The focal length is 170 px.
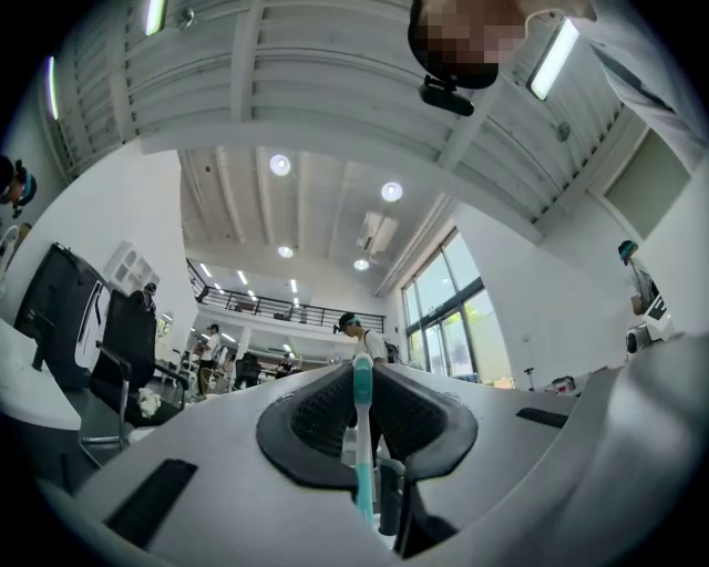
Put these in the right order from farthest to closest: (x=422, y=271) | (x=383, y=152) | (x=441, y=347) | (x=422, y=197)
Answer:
(x=422, y=271)
(x=422, y=197)
(x=441, y=347)
(x=383, y=152)

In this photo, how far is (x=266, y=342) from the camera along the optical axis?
18.148 ft

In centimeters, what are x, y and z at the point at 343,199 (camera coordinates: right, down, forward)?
(-40.3, -246.5, 463.9)

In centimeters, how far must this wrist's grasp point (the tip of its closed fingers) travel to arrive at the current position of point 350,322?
163.6

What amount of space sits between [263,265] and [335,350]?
163.91 inches

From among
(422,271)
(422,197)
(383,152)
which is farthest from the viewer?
(422,271)

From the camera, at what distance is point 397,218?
4.984 metres

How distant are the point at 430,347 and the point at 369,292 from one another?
3.239 meters

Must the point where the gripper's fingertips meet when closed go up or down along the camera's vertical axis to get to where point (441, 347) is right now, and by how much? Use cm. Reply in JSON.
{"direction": "down", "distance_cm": 154.3}

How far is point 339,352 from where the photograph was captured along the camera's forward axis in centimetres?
597.3

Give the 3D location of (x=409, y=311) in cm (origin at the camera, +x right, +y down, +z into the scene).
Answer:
(180.0, 99.8, 565.3)

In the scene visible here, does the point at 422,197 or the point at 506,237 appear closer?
the point at 506,237

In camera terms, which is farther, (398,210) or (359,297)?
(359,297)

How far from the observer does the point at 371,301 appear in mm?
6593

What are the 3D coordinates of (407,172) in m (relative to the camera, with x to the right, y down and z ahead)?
(0.411, -0.926, 1.217)

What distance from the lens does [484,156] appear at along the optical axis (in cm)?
116.8

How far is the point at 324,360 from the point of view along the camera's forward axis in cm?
629.1

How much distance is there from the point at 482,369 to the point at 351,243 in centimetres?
525.7

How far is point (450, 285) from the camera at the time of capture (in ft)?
12.642

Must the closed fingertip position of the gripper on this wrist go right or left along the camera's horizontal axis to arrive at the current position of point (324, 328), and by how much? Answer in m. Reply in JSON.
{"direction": "left", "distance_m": 1.106}

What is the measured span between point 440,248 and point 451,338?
241.4 centimetres

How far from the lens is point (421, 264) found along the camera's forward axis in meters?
5.077

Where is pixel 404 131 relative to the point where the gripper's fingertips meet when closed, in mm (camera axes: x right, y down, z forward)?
(396, -1359, 1005)

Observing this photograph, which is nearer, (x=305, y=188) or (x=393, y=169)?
(x=393, y=169)

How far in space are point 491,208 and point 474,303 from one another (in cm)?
237.1

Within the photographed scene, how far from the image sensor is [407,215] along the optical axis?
4.857 m

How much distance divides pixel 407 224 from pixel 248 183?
5.174 metres
